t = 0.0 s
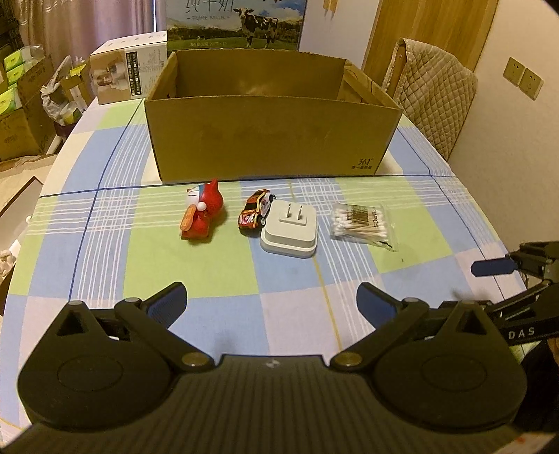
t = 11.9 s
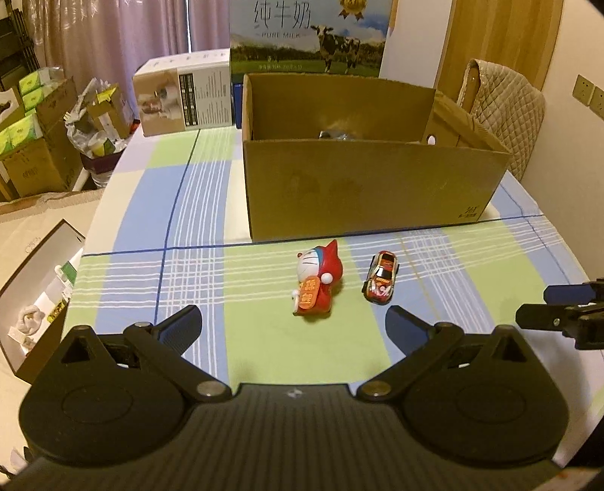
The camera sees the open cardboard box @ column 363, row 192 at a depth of 0.289 m.
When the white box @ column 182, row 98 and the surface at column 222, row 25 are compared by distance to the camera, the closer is the white box @ column 182, row 98.
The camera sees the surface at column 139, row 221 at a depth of 0.336 m.
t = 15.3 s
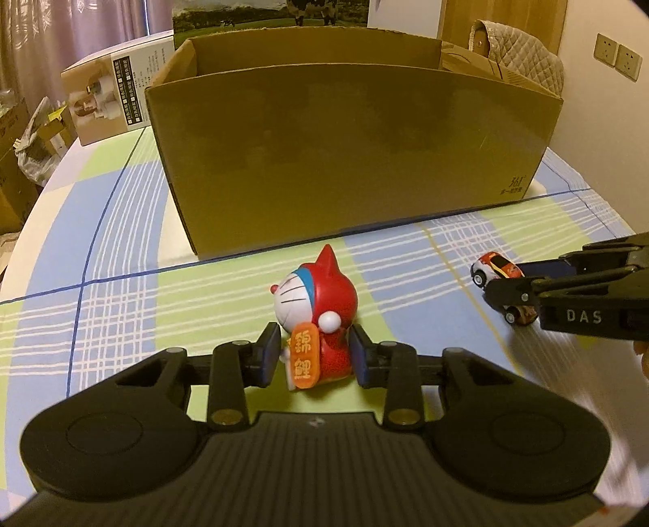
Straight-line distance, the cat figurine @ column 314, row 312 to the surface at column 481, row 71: 0.337 m.
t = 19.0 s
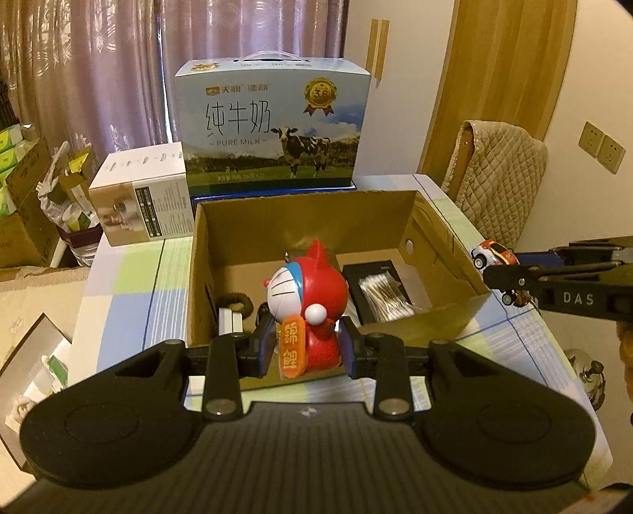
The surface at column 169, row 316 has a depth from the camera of 0.395 m.
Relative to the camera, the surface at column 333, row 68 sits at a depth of 0.359 m.
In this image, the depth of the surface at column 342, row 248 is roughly 0.502 m.
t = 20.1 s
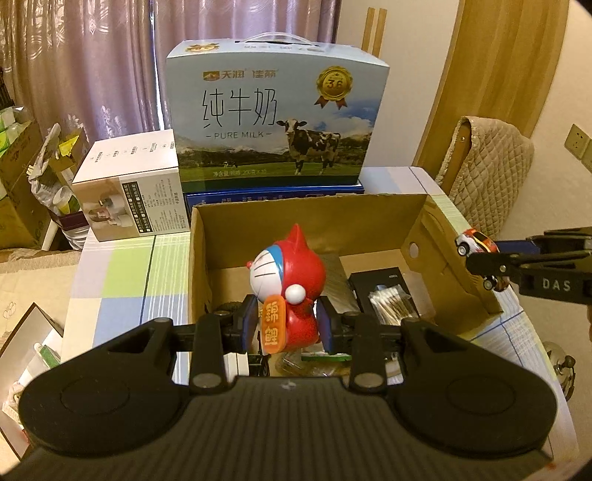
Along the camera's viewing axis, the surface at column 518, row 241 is 0.178 m out.
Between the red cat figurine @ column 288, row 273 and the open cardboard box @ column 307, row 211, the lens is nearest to the red cat figurine.
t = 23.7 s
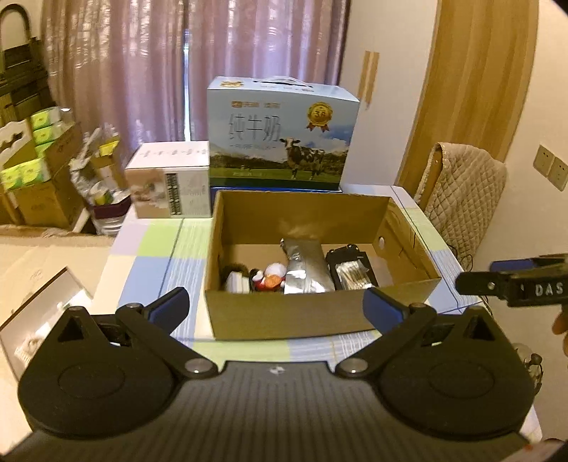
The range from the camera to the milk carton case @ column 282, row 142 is 0.479 m.
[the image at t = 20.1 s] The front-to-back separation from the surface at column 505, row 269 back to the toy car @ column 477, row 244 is 0.034 m.
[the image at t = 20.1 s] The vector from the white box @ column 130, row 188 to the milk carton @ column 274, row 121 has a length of 0.230 m.
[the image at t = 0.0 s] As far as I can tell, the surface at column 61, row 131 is 0.814 m from the camera.
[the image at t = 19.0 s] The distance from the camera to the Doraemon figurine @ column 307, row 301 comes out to 0.141 m.
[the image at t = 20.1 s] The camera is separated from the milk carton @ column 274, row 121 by 0.330 m.
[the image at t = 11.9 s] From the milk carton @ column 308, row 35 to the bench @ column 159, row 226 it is 0.382 m.
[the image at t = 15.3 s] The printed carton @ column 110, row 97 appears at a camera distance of 0.315 m.
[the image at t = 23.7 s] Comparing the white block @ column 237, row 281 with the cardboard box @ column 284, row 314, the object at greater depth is the white block.
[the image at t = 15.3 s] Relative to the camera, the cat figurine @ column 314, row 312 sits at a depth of 0.140 m.
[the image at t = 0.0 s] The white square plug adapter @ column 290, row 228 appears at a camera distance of 0.290 m.
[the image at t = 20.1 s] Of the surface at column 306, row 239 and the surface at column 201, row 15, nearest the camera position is the surface at column 306, row 239.
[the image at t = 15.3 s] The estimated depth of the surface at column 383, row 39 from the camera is 0.303 m.
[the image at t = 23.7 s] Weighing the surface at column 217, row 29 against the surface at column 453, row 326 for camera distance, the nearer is the surface at column 453, row 326.
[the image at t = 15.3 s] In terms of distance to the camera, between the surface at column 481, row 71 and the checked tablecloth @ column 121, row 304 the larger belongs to the surface at column 481, row 71.
